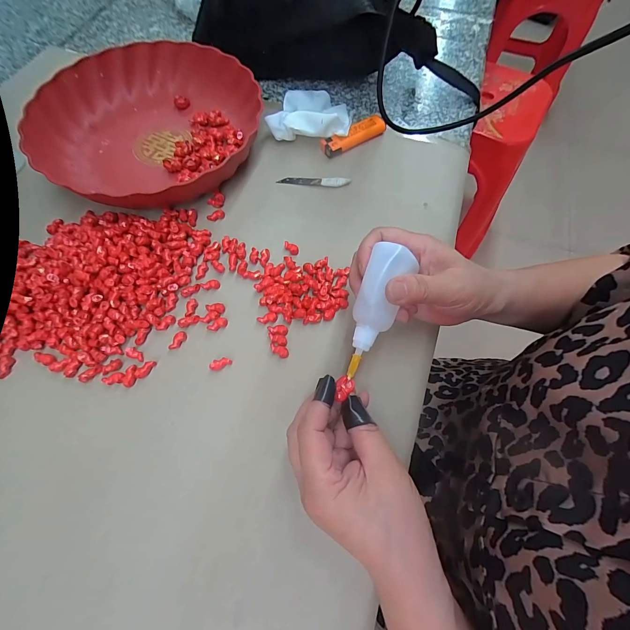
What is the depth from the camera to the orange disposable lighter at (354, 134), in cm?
37.7
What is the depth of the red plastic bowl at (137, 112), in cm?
36.5
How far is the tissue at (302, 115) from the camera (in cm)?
38.2
